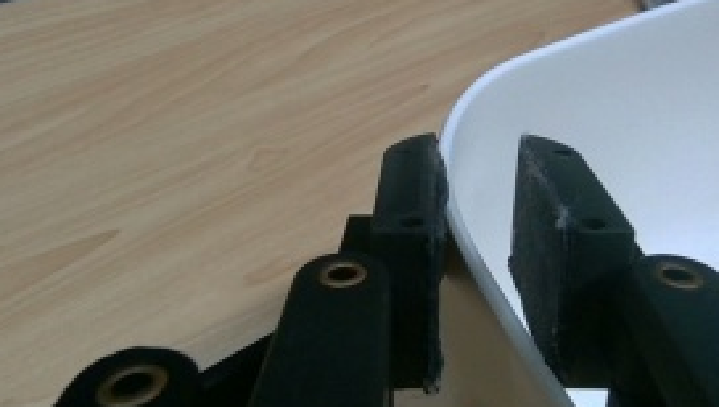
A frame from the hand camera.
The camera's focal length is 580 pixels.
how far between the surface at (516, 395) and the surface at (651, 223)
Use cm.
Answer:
14.8 cm or so.
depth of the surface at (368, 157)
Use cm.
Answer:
About 29.2 cm from the camera.
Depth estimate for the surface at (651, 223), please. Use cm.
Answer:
It's about 20.3 cm away.
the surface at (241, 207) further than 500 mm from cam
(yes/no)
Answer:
no
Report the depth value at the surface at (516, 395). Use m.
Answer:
It's about 0.084 m away.
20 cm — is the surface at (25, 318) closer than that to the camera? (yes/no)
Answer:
no
